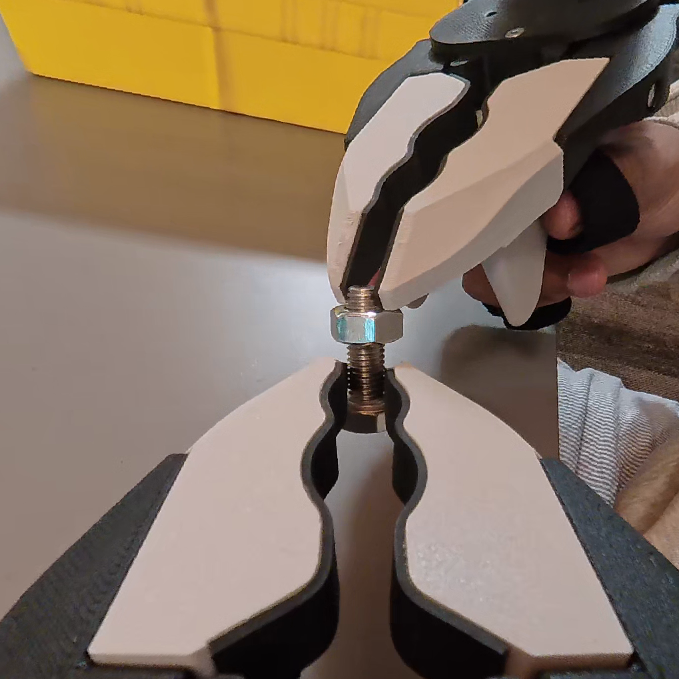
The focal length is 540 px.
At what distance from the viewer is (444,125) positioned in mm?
167

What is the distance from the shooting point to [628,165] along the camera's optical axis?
0.179m

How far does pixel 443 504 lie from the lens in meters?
0.081

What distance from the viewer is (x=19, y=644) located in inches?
2.50

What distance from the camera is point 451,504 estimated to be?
3.18 inches

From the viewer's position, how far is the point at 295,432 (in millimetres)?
100

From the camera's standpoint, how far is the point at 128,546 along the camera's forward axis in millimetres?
77

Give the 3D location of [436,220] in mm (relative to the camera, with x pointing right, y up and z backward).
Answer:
(24, 27, -130)

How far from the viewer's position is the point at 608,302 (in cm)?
146.9

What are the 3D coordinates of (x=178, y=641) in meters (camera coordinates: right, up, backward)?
(-0.019, -0.037, -0.062)

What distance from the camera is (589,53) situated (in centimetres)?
16.0
